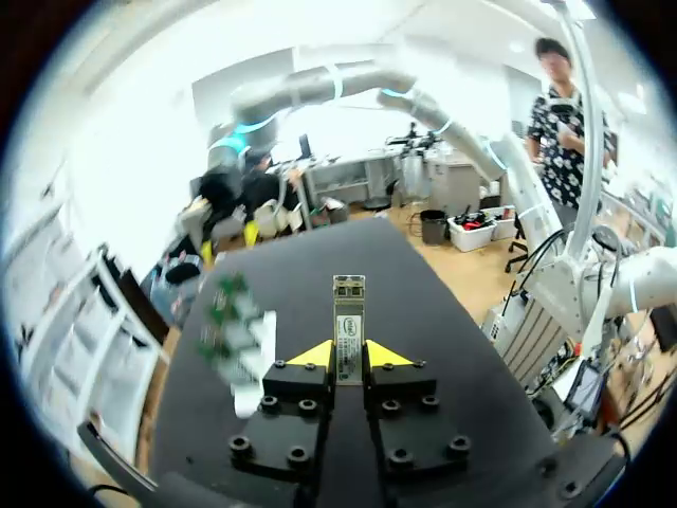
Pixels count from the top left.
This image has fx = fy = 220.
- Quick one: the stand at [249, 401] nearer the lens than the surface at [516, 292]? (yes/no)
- yes
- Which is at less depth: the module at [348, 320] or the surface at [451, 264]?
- The module at [348, 320] is nearer the lens.
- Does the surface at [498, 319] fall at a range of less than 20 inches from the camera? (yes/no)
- no
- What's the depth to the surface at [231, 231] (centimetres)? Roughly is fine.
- I'd say 316 centimetres.
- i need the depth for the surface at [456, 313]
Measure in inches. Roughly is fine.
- The depth is 16 inches.
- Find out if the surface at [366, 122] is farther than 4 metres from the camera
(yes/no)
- no
